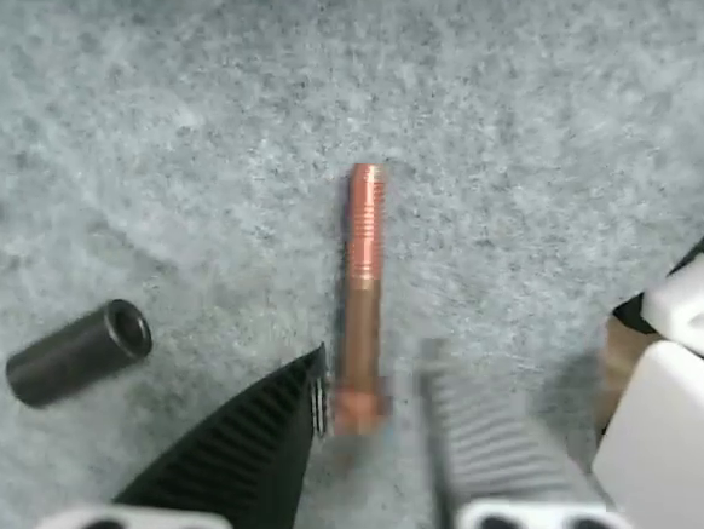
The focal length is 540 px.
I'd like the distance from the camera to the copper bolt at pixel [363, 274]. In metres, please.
Close to 0.146 metres.
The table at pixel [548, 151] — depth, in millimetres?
The camera is 139 millimetres from the table at pixel [548, 151].
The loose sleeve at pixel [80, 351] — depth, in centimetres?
About 15.2 centimetres from the camera.
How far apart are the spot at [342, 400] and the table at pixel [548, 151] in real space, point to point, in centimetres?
The distance is about 8.6 centimetres.
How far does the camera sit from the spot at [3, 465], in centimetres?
Close to 18.5 centimetres.
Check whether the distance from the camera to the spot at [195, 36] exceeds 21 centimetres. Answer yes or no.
no
